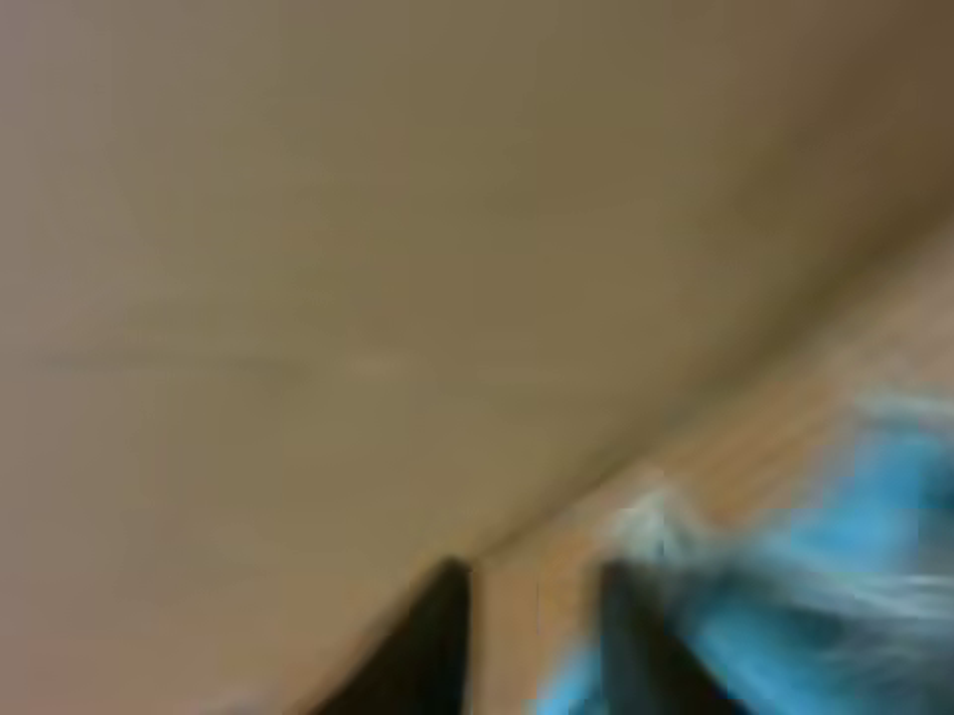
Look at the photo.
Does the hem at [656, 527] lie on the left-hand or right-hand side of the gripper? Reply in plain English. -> To bring the tool in line with the hem at [656, 527], nudge it right.
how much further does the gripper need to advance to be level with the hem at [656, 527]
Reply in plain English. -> In the gripper's forward direction, the gap from the tips to the hem at [656, 527] measures 0.144m.
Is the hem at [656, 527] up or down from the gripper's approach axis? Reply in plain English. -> For pointing at the hem at [656, 527], the required vertical shift in the gripper's own frame is down.
